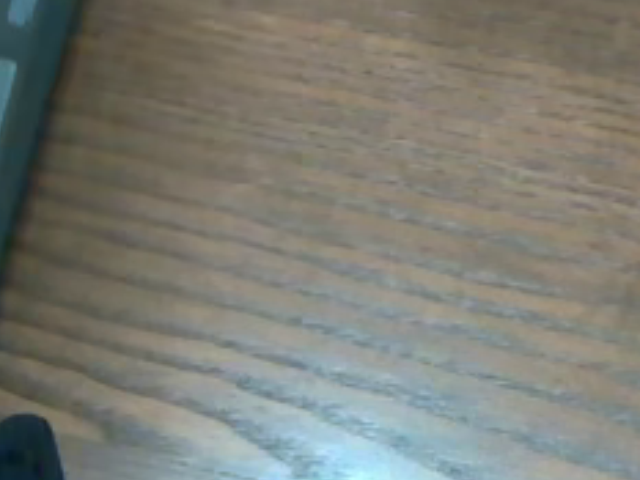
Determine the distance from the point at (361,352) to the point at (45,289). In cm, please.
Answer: 10
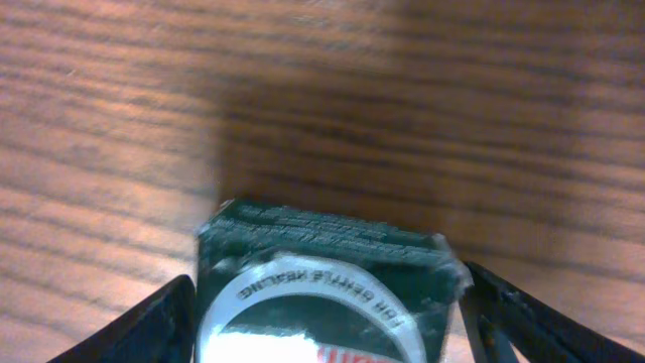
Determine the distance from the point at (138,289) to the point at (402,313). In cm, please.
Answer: 9
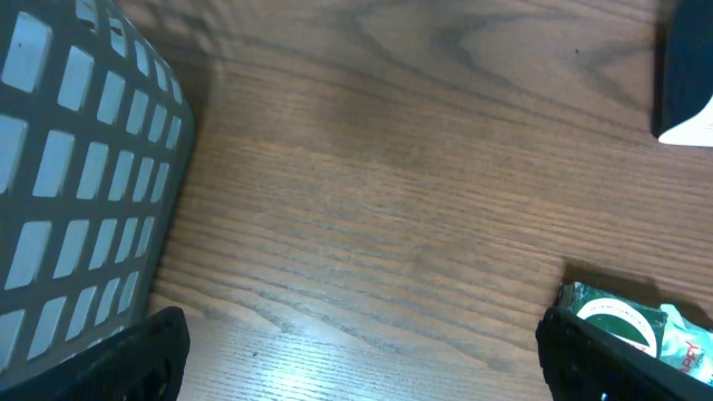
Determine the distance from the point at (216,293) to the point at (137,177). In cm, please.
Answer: 11
